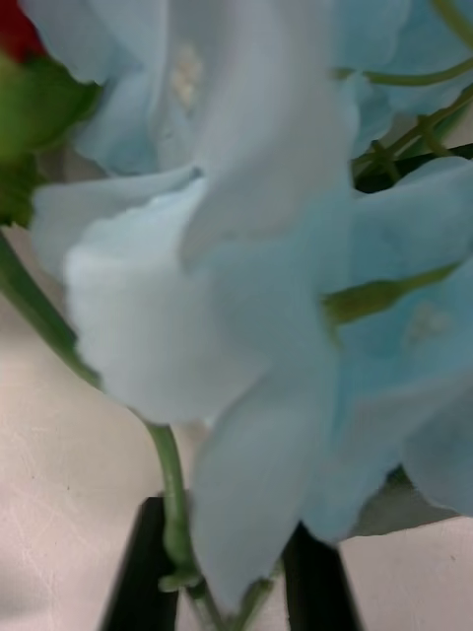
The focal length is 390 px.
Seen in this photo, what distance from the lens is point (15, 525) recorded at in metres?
0.101

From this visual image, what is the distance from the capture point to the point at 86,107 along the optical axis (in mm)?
71

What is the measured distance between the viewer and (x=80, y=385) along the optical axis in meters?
0.094

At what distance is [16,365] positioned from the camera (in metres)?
0.093

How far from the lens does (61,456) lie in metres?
0.098

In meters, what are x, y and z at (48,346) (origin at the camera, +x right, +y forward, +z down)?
(-0.044, 0.092, 0.007)

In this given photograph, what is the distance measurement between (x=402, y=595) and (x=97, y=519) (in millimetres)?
89

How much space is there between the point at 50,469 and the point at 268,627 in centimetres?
7.8

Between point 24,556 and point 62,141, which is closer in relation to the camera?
point 62,141

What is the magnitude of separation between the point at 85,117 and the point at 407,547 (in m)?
0.133

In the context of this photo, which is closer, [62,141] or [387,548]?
[62,141]

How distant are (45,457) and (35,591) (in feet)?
0.132

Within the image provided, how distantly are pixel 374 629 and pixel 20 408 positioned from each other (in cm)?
11.8

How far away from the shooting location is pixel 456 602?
4.40 inches

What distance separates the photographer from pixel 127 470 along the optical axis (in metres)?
0.099

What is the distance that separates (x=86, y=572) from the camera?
0.104 m

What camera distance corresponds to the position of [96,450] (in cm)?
9.8

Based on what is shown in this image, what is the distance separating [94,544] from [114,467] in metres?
0.024

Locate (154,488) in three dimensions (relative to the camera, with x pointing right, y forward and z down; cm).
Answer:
(-2.1, 10.0, 4.5)

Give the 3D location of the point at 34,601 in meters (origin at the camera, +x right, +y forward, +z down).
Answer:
(-0.055, 0.105, 0.079)
